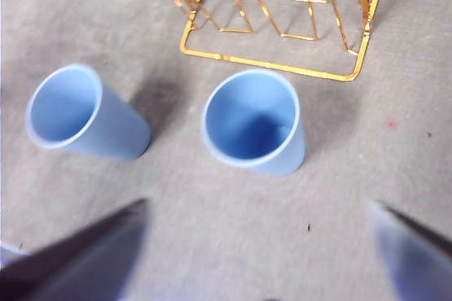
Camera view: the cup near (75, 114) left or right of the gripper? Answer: left
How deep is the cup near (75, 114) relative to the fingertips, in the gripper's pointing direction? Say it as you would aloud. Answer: twenty-seven centimetres
